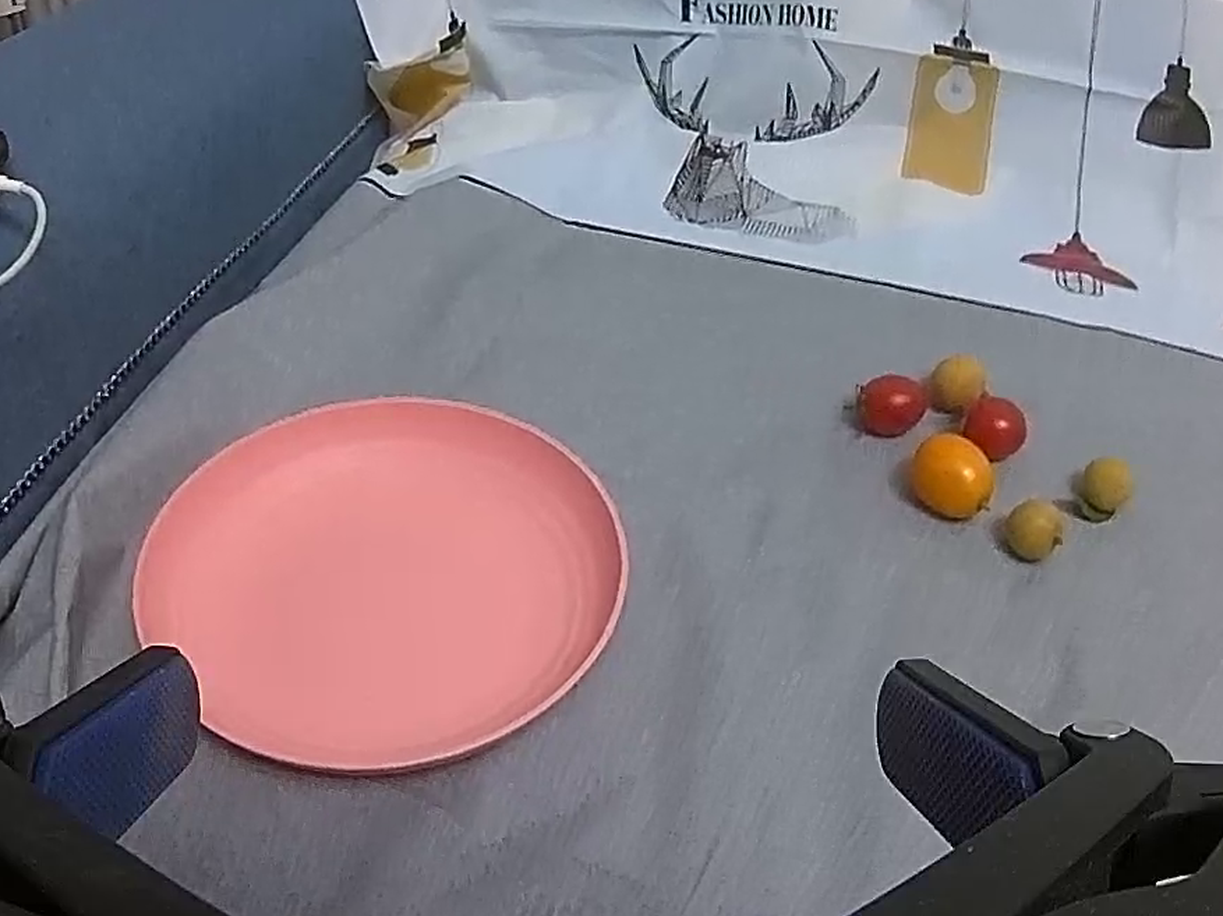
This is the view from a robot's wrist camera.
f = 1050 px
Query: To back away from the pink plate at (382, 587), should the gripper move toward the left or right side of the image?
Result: right
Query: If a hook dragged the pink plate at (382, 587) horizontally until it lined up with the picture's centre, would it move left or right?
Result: right
